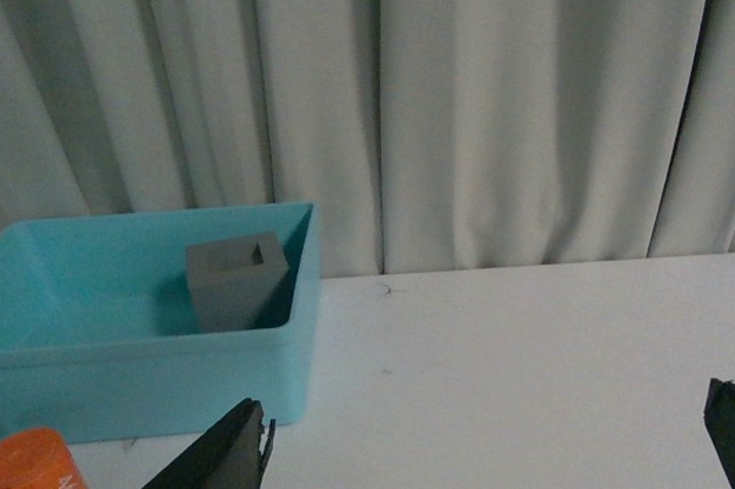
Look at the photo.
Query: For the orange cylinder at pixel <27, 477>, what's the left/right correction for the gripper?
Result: Left 23 cm
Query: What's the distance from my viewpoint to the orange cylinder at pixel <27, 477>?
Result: About 31 cm
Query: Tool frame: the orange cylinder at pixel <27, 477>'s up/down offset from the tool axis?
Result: Down 19 cm
